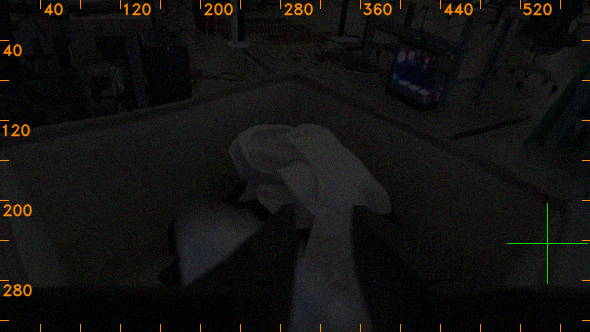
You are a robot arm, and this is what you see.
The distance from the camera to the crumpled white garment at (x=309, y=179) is 25.9 cm.
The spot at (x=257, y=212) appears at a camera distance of 27.4 cm.
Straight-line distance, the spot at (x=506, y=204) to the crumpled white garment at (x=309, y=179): 16.1 cm.
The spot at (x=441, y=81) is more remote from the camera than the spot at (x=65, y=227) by 265.4 cm.
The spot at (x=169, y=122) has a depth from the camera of 30.3 cm.
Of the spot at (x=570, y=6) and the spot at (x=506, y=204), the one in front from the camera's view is the spot at (x=506, y=204).
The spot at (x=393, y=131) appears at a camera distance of 32.3 cm.
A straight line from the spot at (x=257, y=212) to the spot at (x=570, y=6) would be 420.6 cm long.
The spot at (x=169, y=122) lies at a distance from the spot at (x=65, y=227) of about 12.5 cm.
